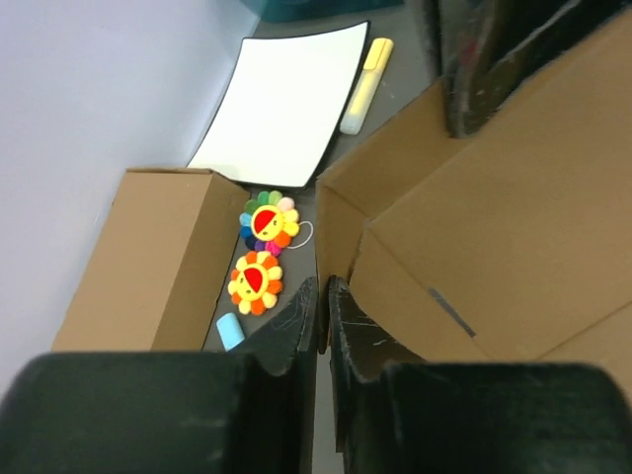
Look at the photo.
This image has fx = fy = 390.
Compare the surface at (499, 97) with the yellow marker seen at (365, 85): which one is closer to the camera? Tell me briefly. The surface at (499, 97) is in front.
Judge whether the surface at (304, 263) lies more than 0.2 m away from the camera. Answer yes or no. yes
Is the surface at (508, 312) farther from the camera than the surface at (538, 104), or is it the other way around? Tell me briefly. The surface at (508, 312) is more distant.
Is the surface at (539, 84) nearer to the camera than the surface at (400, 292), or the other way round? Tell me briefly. The surface at (539, 84) is the nearer one.
